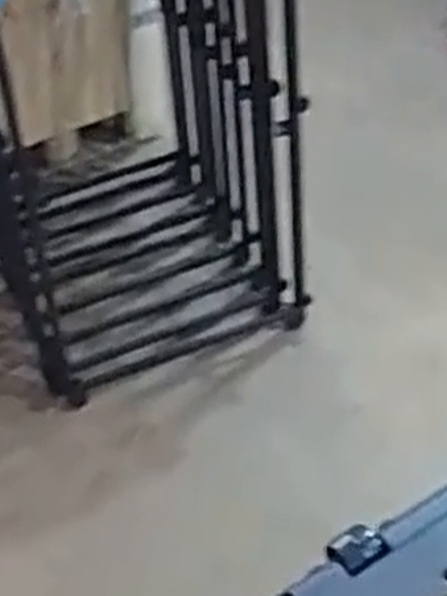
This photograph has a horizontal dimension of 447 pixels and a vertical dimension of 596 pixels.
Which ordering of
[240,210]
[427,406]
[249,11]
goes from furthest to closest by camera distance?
[240,210], [427,406], [249,11]

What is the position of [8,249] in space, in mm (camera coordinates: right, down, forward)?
(-457, -102, 2068)

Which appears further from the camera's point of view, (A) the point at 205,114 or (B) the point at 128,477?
(A) the point at 205,114

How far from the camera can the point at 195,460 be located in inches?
67.40

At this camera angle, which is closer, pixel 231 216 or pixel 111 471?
pixel 111 471

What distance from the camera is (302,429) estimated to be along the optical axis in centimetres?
177.5

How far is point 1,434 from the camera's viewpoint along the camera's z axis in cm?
181.6

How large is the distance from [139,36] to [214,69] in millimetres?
305

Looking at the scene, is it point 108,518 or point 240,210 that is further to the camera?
point 240,210

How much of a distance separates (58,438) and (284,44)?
0.81 metres

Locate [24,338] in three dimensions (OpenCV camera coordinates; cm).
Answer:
(-38.7, 7.7, 191.2)

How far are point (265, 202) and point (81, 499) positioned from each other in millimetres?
635

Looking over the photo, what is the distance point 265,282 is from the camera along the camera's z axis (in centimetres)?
191.6

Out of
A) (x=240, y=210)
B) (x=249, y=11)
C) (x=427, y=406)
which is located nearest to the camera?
(x=249, y=11)

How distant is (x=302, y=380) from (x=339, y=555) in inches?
54.04

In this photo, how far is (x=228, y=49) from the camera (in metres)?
1.74

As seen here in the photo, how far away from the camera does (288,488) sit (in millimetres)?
1692

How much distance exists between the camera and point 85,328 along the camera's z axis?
1.98m

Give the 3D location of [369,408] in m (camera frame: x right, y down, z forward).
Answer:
(0.263, 0.195, 1.800)

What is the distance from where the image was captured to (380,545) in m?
0.47

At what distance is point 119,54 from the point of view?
2.11 metres

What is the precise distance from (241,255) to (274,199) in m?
0.18

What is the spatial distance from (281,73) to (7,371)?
77.5 cm
